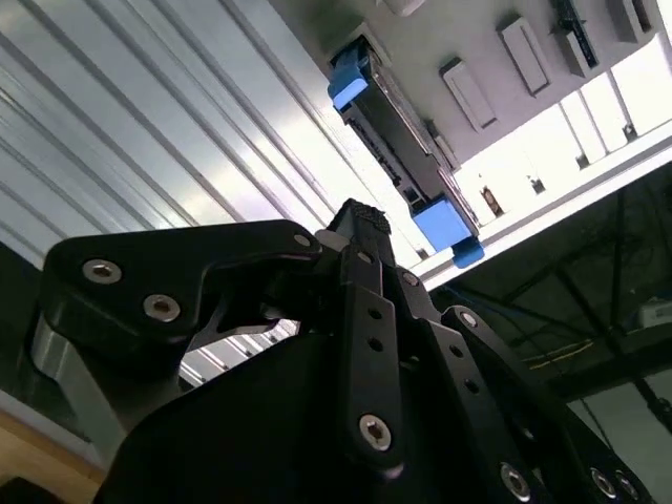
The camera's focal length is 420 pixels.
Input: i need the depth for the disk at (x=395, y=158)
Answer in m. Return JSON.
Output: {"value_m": 0.199}
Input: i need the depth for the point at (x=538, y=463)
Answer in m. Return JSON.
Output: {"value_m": 0.093}
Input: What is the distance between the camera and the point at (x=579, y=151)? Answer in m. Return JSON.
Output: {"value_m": 0.350}
